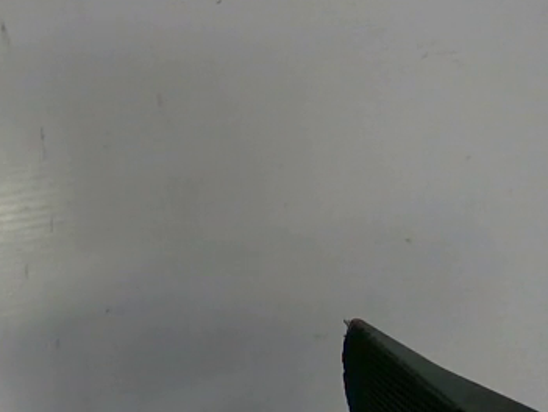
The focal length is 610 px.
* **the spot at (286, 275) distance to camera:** 343 mm.
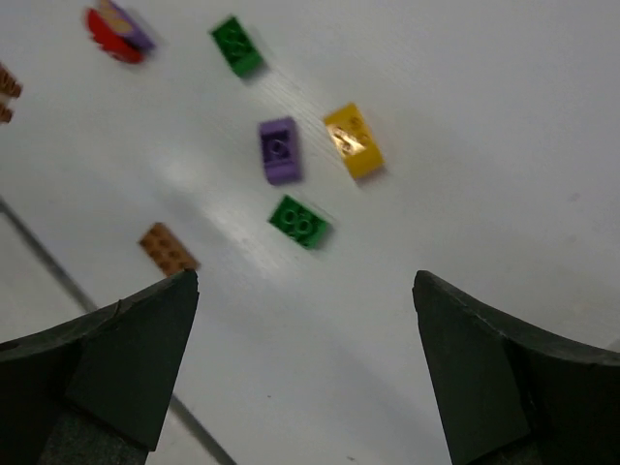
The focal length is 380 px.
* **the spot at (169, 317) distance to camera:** 121 mm.
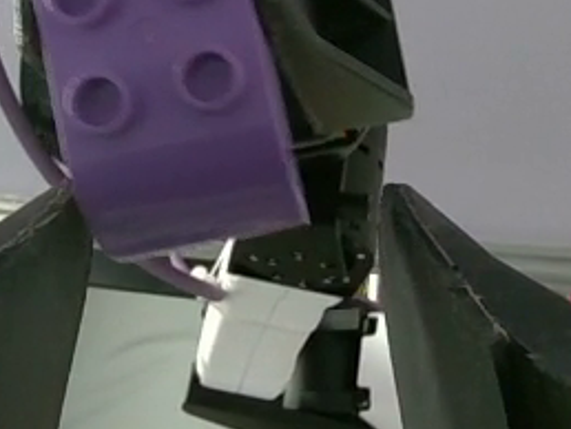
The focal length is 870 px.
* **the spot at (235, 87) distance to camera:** 119 mm.
